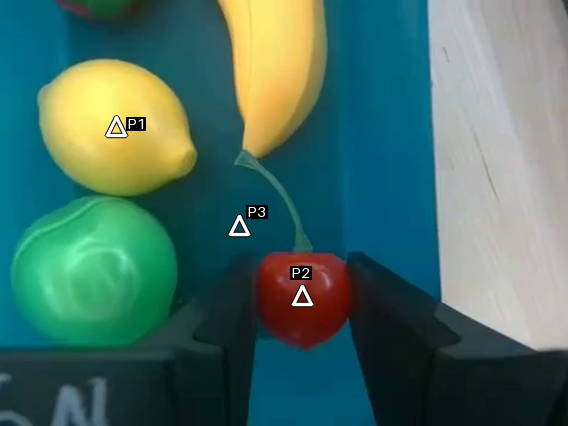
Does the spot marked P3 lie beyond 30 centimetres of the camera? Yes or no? no
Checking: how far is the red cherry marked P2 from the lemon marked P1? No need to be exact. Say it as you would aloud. seven centimetres
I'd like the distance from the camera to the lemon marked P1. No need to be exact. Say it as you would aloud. eleven centimetres
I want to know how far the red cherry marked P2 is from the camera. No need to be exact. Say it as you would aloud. nine centimetres
